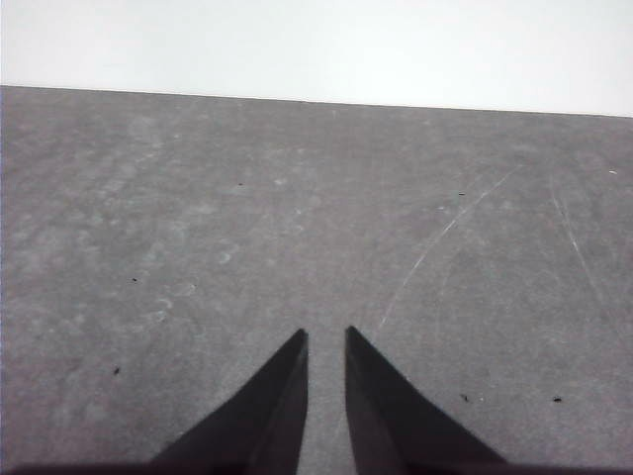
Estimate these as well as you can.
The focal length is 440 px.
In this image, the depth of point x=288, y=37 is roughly 25.0 inches.
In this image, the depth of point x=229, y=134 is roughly 22.4 inches.
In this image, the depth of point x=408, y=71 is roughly 25.8 inches.
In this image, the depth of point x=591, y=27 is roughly 24.1 inches.
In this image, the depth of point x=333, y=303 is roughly 12.3 inches.
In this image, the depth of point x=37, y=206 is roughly 15.8 inches.
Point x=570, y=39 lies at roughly 24.5 inches from the camera.
